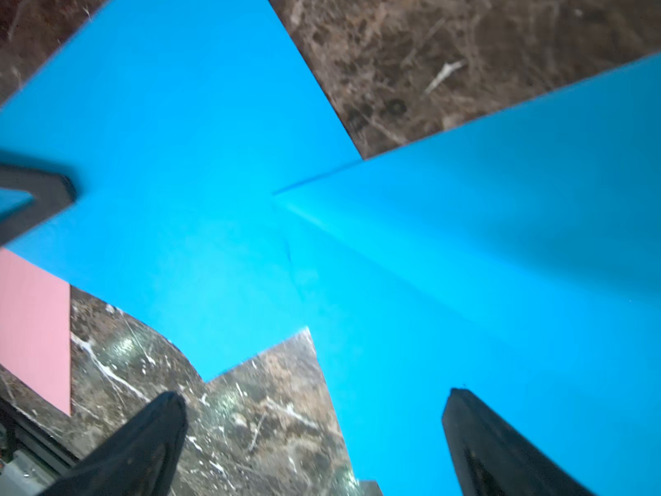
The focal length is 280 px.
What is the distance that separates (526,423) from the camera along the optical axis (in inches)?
6.21

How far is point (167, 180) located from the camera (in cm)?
16.0

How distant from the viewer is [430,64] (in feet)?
0.442

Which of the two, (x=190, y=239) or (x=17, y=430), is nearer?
(x=190, y=239)

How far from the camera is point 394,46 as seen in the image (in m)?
0.137

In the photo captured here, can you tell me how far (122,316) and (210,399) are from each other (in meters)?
0.102

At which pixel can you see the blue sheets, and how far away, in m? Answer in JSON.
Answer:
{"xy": [176, 172], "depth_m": 0.159}

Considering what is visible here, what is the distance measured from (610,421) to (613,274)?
0.071m

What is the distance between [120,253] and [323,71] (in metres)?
0.155

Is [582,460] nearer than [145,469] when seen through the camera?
No

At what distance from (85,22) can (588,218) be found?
315mm

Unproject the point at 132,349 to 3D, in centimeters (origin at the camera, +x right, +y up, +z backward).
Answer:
(-17.6, -8.4, -23.6)

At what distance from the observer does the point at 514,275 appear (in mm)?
144

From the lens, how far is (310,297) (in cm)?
17.6

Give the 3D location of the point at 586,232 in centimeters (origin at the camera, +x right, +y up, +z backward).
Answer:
(11.5, 0.7, -13.3)

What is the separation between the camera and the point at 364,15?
0.137 metres

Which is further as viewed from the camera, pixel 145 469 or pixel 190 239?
pixel 190 239

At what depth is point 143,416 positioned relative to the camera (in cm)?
7.6
